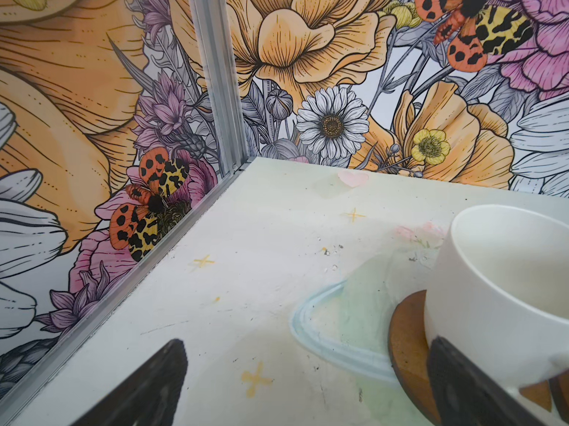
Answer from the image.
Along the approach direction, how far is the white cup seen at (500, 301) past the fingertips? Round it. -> Roughly 0.02 metres ahead of the tips.
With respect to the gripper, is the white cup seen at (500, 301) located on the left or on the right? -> Right for the white cup seen at (500, 301).
